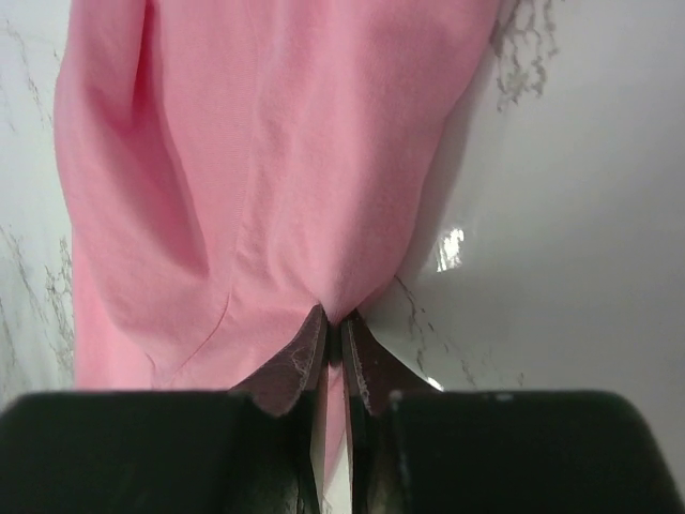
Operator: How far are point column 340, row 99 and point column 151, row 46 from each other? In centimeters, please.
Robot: Looks like 11.6 centimeters.
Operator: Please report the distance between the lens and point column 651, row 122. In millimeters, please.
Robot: It's roughly 93 millimeters from the lens.
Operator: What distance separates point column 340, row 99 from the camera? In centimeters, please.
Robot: Approximately 12.8 centimeters.
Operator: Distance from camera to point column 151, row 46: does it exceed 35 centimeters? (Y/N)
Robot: N
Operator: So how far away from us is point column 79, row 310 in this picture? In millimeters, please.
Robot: Depth: 288 millimeters.
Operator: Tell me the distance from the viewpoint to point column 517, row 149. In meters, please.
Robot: I'd estimate 0.111 meters.
